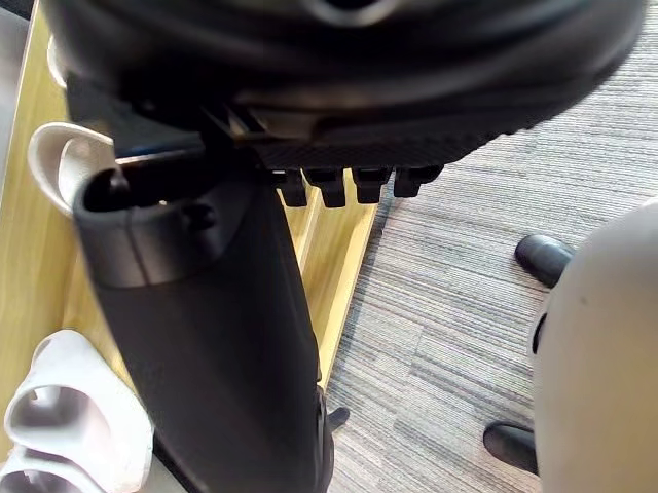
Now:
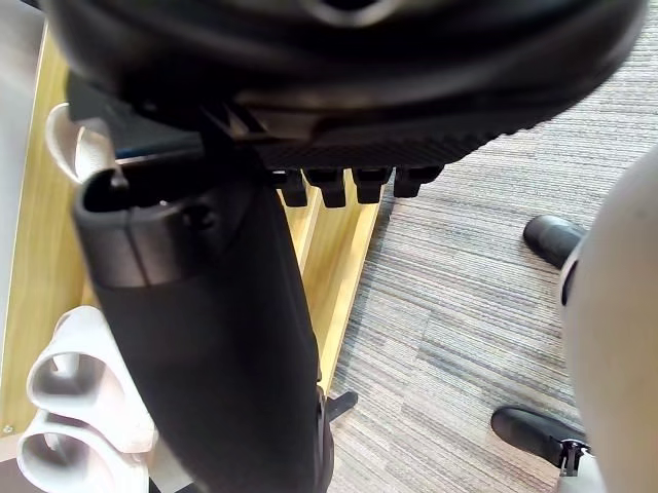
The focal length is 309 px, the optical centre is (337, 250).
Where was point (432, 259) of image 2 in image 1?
[424, 274]
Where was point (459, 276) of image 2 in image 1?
[451, 292]
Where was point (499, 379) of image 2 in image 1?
[491, 396]
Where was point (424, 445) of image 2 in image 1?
[416, 462]
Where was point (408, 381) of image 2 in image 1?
[400, 397]
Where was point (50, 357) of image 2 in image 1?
[29, 391]
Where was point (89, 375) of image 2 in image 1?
[72, 405]
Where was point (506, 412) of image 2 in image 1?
[498, 429]
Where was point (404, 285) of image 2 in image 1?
[397, 299]
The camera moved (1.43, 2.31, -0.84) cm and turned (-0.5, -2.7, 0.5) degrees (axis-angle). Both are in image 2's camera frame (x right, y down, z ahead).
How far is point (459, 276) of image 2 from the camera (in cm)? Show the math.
Same point in image 1: (451, 292)
Lens distortion: small
With the camera's turn undone = (451, 292) rotated by (0.5, 2.7, -0.5) degrees = (468, 289)
Shift in y = 289 - 276 = 13 px
Pixels from centre = 289 - 250 = 39 px
Depth = (focal length · move down - pixels from centre · move ahead) / shift = (309 · 2.31 - 39 · (-0.84)) / 13 = (713.79 - (-32.76)) / 13 = 746.55 / 13 = 57.4 cm
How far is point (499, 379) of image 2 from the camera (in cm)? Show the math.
Same point in image 1: (491, 396)
Lens distortion: small
With the camera's turn undone = (491, 396) rotated by (0.5, 2.7, -0.5) degrees = (510, 395)
Shift in y = 395 - 379 = 16 px
Pixels from centre = 395 - 250 = 145 px
Depth = (focal length · move down - pixels from centre · move ahead) / shift = (309 · 2.31 - 145 · (-0.84)) / 16 = (713.79 - (-121.8)) / 16 = 835.59 / 16 = 52.2 cm
